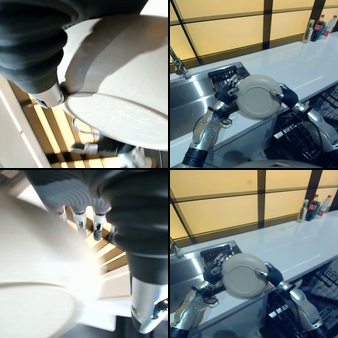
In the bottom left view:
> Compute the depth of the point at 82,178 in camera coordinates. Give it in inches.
2.7 inches
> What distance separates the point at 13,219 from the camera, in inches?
3.4 inches
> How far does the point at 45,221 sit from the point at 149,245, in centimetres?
7.6 centimetres
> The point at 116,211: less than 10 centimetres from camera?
yes
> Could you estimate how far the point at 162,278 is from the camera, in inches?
2.6 inches
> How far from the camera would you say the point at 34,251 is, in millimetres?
90 millimetres
